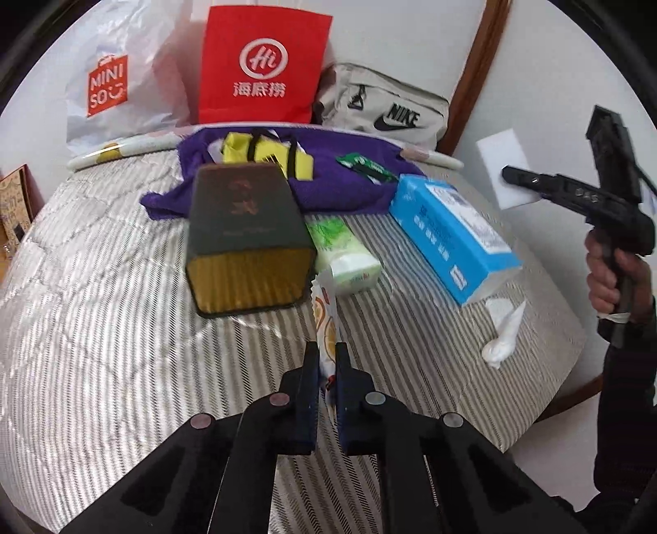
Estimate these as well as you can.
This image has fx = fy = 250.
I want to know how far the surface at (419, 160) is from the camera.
About 511 millimeters
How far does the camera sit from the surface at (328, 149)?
About 391 millimeters
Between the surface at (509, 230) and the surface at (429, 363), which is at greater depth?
The surface at (509, 230)
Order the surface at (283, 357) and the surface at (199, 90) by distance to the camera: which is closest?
The surface at (283, 357)
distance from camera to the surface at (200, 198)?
About 154 millimeters
